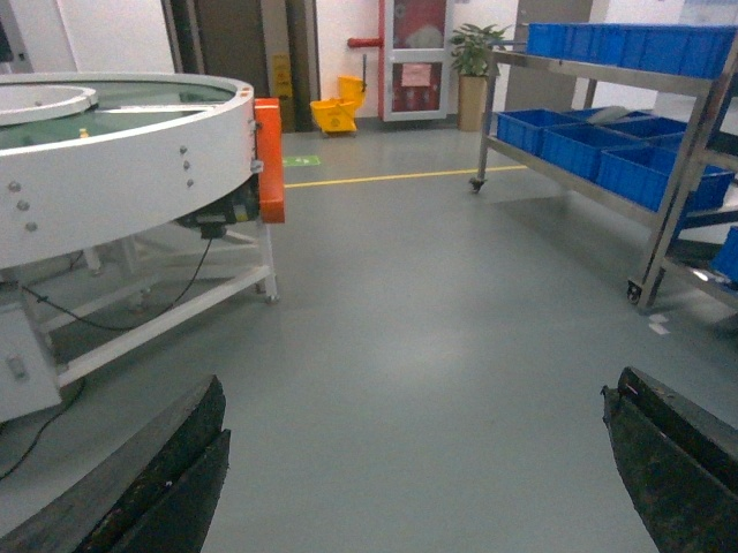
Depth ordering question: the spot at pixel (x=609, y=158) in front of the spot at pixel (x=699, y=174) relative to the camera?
No
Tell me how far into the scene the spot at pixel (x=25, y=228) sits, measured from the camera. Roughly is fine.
1.0 m
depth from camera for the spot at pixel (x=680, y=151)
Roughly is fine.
1.7 m
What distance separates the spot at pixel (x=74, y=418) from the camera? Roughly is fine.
1.4 m
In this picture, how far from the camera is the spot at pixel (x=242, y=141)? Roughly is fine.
1.4 m
